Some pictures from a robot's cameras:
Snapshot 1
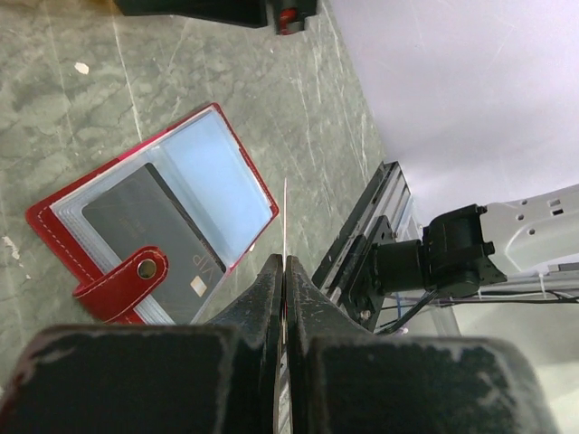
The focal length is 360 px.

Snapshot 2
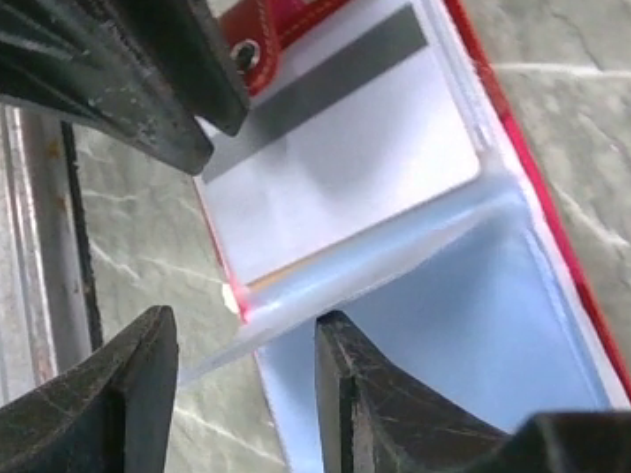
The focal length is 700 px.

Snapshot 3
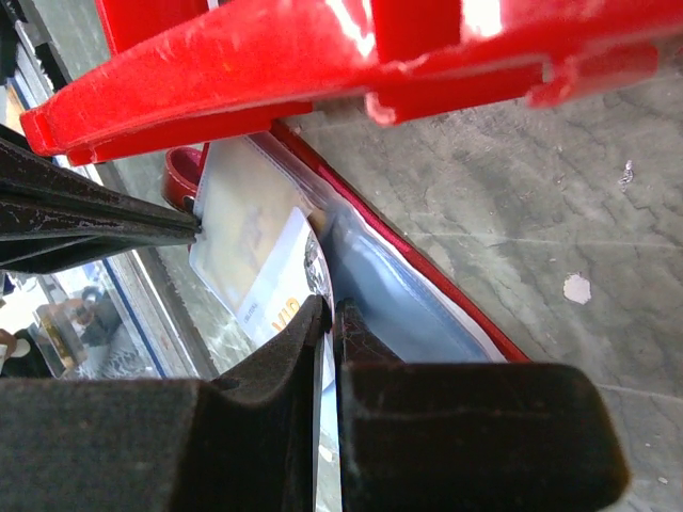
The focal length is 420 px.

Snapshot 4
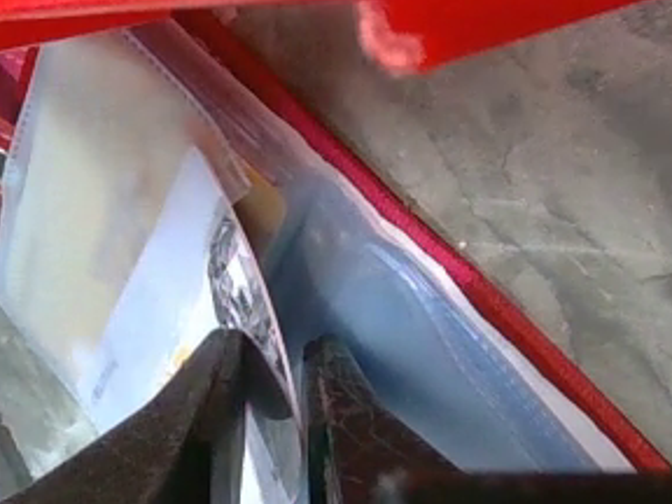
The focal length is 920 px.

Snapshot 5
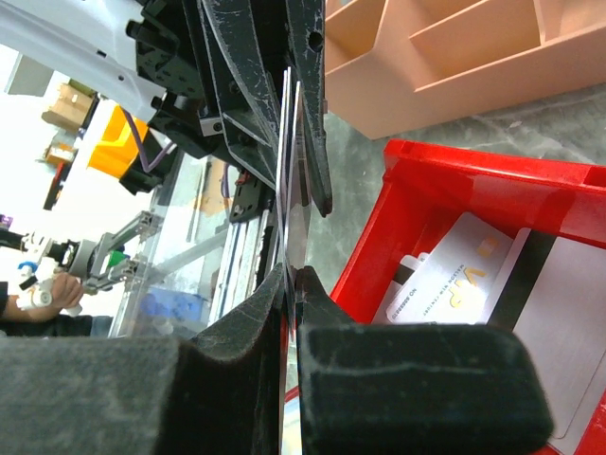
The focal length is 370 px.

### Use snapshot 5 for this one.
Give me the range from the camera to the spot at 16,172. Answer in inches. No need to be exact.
Roughly 97 in.

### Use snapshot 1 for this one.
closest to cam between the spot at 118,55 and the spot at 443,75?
The spot at 118,55 is nearer the lens.

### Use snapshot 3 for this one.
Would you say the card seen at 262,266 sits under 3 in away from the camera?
No.

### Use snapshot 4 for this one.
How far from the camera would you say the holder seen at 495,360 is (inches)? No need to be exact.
Maybe 5 in.

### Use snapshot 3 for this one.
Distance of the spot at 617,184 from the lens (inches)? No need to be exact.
I'd say 4 in.

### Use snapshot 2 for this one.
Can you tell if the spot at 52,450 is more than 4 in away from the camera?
No.

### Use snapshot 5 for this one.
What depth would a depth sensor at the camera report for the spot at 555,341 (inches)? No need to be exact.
That's 7 in.

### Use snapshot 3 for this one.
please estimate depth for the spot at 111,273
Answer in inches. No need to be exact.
13 in from the camera.

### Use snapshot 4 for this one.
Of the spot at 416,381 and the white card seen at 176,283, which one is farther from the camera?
The white card seen at 176,283, I'd say.

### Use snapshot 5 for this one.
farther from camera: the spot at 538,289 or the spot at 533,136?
The spot at 533,136 is more distant.

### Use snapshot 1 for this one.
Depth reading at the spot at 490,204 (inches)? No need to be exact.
Roughly 15 in.

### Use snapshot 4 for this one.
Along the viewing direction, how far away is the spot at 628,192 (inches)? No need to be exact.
Maybe 4 in.

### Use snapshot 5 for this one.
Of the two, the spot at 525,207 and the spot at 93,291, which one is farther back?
The more distant is the spot at 93,291.

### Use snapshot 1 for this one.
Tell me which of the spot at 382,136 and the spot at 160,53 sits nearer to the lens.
The spot at 160,53 is closest.

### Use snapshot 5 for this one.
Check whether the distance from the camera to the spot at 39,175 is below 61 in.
No.

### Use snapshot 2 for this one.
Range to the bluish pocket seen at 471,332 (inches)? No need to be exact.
I'd estimate 7 in.

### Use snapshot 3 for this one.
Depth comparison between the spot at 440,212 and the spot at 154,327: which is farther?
The spot at 154,327 is further away.

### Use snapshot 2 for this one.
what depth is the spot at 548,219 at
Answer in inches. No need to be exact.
I'd say 7 in.

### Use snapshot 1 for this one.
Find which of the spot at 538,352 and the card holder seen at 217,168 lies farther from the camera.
It would be the spot at 538,352.

